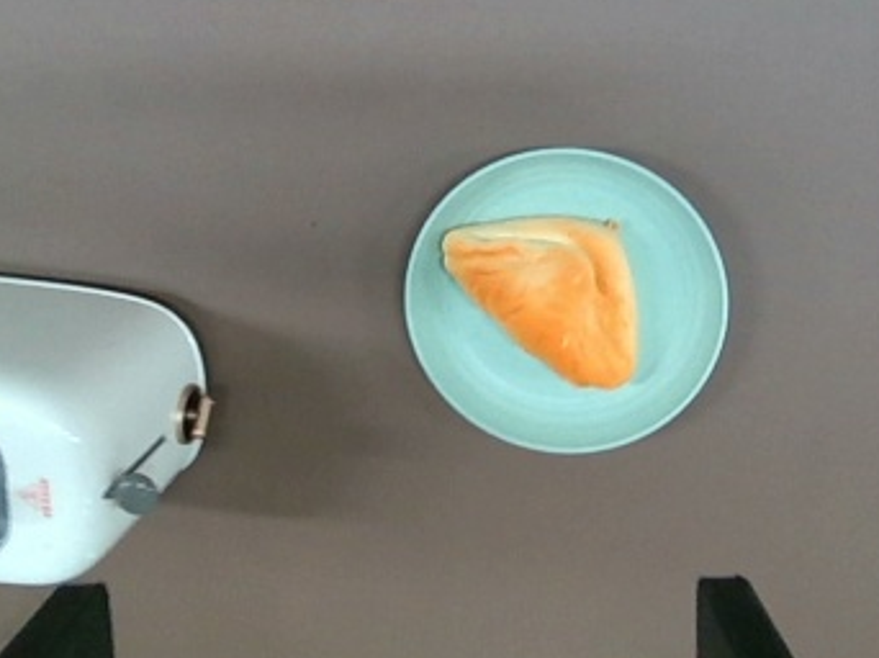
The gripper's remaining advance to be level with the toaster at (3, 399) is 366 millimetres.
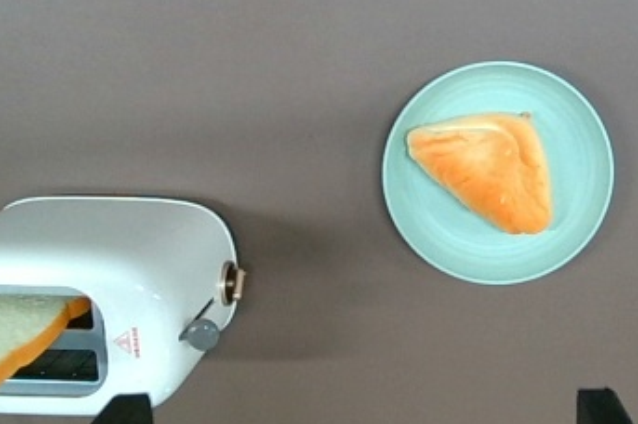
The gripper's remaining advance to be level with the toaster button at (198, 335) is 362 millimetres.
